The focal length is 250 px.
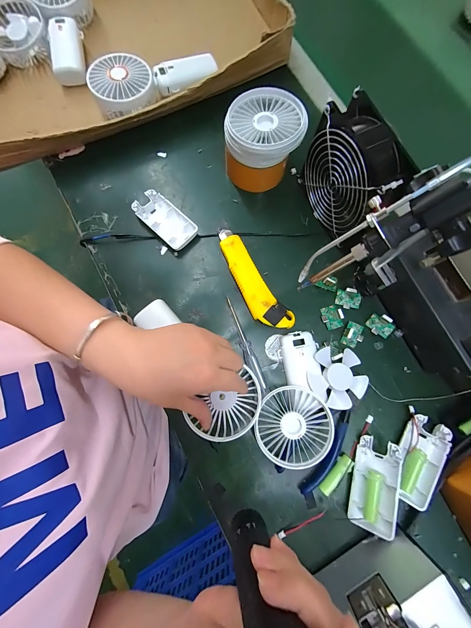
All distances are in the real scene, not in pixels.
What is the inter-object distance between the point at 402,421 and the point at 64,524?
1.168 feet

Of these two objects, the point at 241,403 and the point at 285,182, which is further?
the point at 285,182

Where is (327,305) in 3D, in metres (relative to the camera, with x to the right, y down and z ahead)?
(0.123, -0.012, 0.335)

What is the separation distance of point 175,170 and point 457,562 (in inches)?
23.61

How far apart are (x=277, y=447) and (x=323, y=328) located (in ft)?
0.51

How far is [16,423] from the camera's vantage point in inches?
7.57

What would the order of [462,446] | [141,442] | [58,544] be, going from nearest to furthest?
[58,544] < [462,446] < [141,442]

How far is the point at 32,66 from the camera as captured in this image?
39.9 centimetres

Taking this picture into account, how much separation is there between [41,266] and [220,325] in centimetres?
21.3

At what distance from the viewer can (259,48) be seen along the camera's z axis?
1.163ft

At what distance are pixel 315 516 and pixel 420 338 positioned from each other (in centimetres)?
24.2

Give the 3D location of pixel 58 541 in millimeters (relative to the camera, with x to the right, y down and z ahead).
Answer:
(-132, 169, 187)

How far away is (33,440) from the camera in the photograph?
19.9 centimetres

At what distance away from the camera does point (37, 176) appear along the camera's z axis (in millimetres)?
1173

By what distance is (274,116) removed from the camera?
291mm

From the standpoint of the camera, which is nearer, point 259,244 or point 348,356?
point 348,356

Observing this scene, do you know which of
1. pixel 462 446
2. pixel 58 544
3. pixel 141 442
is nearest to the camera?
pixel 58 544

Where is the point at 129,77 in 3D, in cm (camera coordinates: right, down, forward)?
(-14.7, -32.7, 34.9)

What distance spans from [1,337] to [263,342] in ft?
0.85

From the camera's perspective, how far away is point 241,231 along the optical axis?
35.6 centimetres

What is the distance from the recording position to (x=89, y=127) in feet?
1.10

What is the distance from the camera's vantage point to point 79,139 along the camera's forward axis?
35.4cm

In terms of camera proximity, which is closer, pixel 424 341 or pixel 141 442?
pixel 424 341
